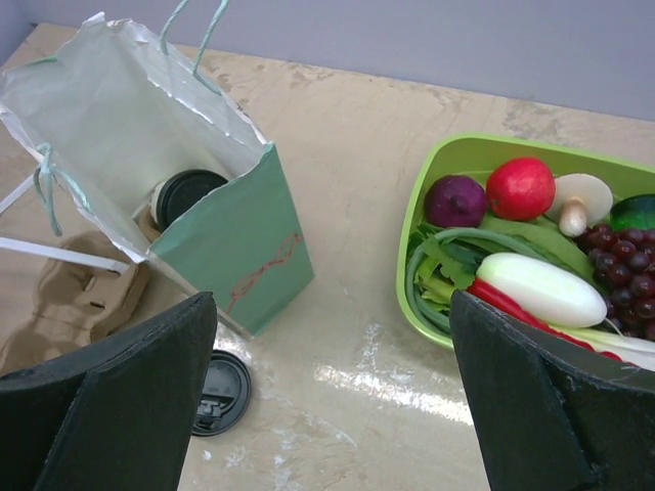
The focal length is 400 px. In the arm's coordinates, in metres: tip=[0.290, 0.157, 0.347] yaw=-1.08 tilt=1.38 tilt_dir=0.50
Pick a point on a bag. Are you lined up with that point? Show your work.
Bag: pixel (117, 113)
Spot straight below the gripper: (346, 412)
Offset right in the picture ≈ -0.220 m
Offset up in the picture ≈ 0.250 m
Picture right, in the arm's axes = (cos(yaw), sin(yaw)) = (cos(-1.08), sin(-1.08)) = (0.471, -0.882)
Picture up, in the arm's axes = (-sin(yaw), cos(yaw)) = (0.882, 0.471)
Move = offset right × picture right + offset up × picture up = -0.220 × (0.471, -0.882) + 0.250 × (0.882, 0.471) = (0.117, 0.312) m
New position = tip + move = (0.290, 0.157) + (0.117, 0.312) = (0.407, 0.469) m
Length of the move = √(0.117² + 0.312²) = 0.333 m
Lined up (within 0.02 m)? 0.333 ≥ 0.02, so no
